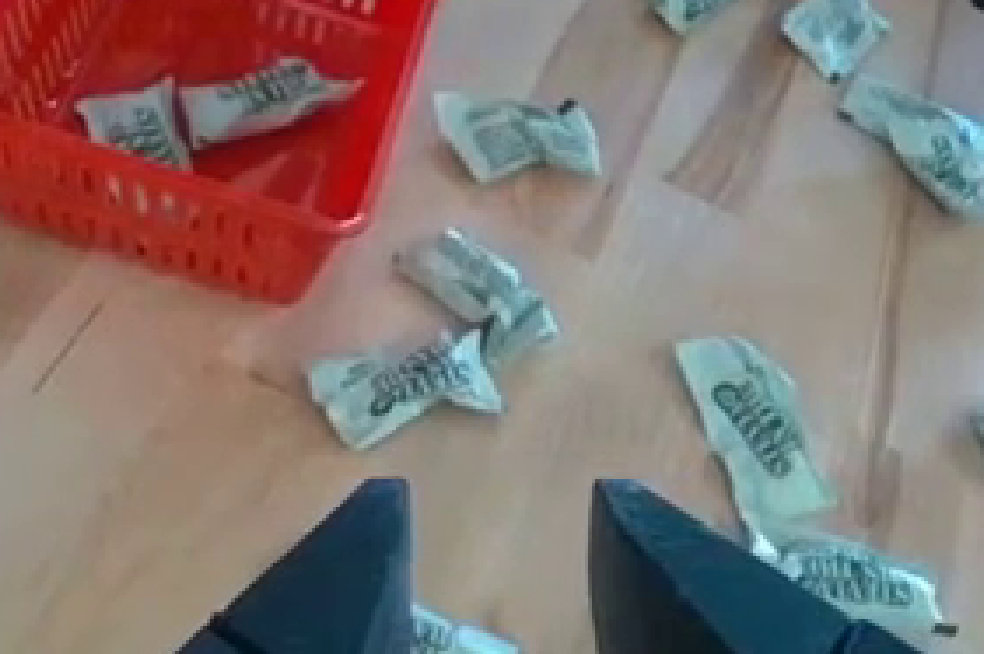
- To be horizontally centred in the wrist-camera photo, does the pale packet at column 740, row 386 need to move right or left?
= left
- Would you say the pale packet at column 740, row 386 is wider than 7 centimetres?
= No
